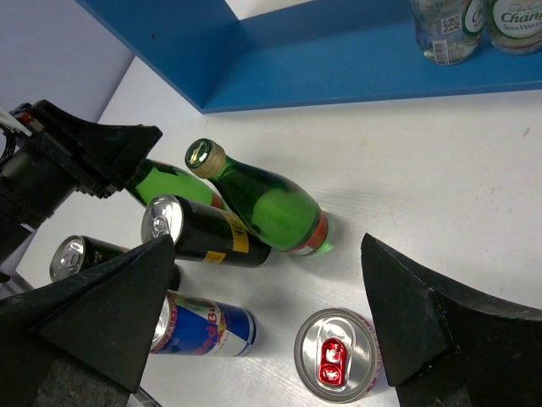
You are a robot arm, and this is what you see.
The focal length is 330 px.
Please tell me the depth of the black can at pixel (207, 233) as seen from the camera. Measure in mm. Looks like 303mm.
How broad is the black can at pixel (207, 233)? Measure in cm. About 5.1cm.
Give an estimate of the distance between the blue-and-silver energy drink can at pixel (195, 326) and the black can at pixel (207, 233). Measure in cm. My estimate is 8.1cm.
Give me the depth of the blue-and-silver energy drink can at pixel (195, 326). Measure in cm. The camera is 28.9cm from the blue-and-silver energy drink can at pixel (195, 326).
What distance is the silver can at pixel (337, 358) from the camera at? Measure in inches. The silver can at pixel (337, 358) sits about 7.5in away.
